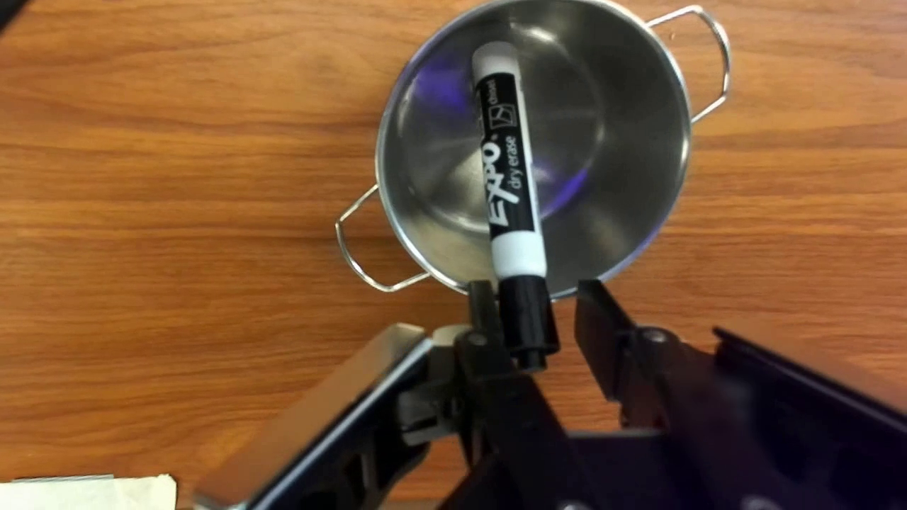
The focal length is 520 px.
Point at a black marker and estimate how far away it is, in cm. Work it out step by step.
Location: (509, 163)
Edges: (487, 209), (536, 202)
Apparent size = √((536 - 487)² + (209 - 202)²) = 49 px
Real size ≈ 1.5 cm
Distance = focal length · real size / apparent size = 520 · 1.5 / 49 = 15.9 cm
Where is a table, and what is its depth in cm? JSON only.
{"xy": [213, 178], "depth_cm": 21.1}
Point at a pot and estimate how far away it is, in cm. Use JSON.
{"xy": [641, 142], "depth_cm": 17.1}
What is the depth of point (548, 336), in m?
0.145
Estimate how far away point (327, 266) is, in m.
0.227
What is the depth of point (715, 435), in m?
0.087
